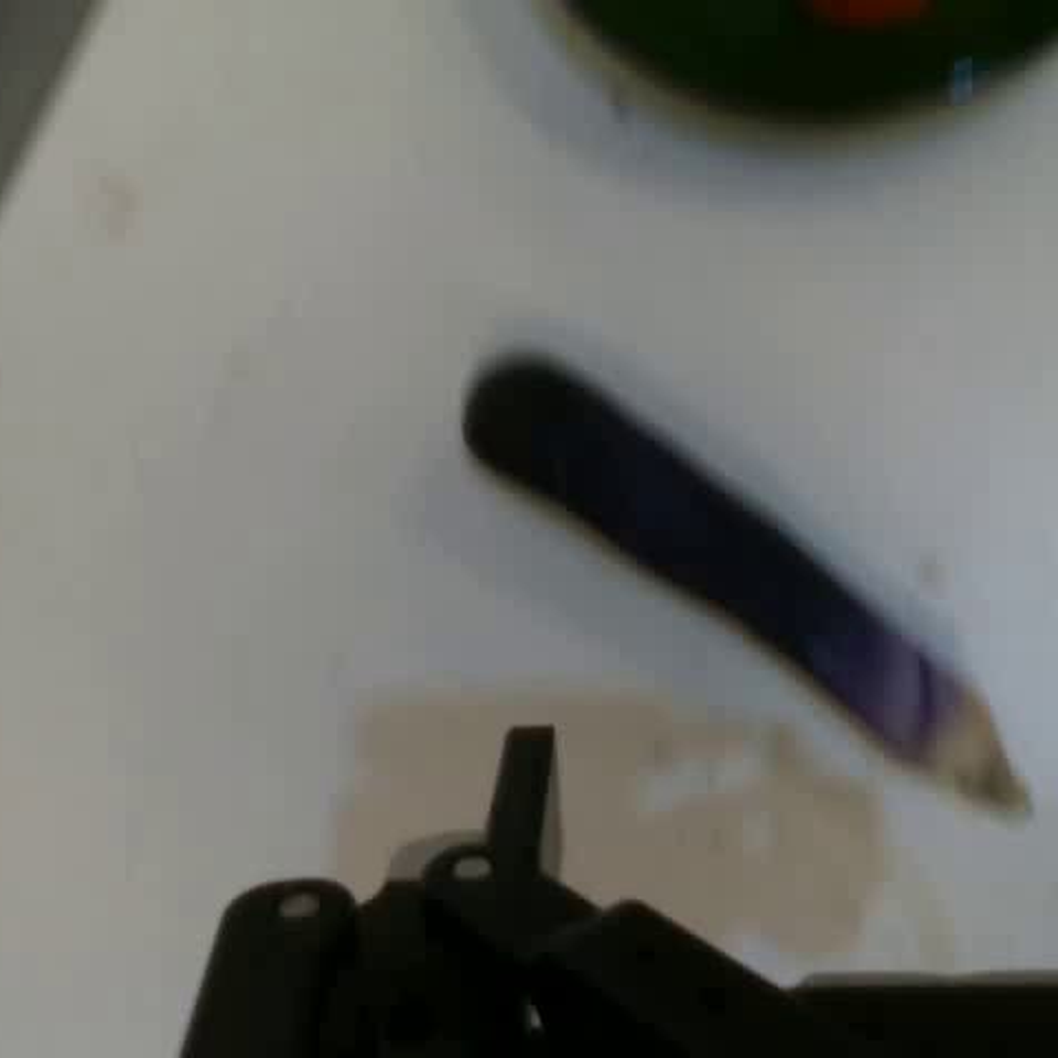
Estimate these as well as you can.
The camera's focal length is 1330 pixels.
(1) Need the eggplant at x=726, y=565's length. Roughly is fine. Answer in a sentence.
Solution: It measures roughly 0.20m.
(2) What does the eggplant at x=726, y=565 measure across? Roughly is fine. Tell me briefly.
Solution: Close to 0.03m.
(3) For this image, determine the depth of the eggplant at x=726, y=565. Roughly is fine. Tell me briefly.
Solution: Depth: 0.40m.
